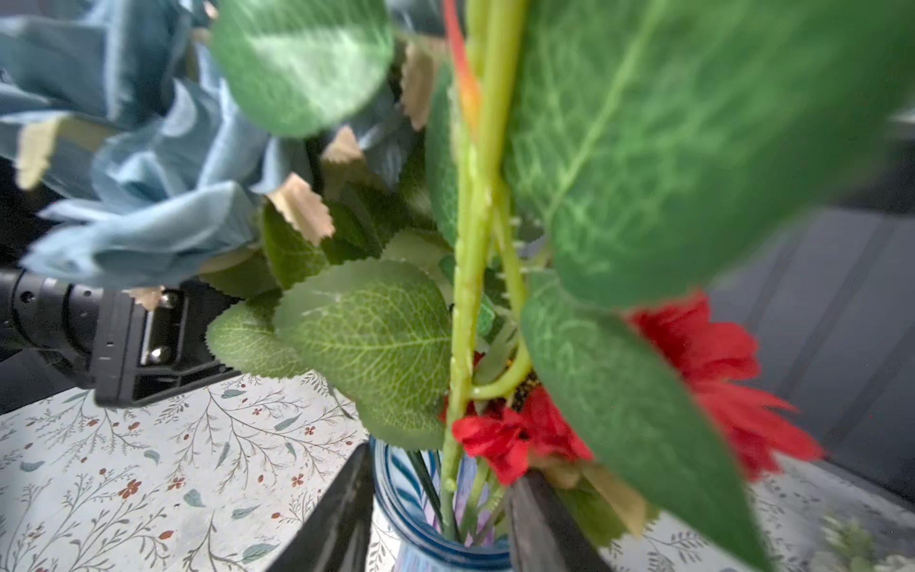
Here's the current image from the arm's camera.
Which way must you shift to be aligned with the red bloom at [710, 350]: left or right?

right

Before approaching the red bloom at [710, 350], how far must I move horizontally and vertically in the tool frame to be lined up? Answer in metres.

0.08 metres right and 0.03 metres up

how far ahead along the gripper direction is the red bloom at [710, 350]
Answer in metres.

0.01 metres

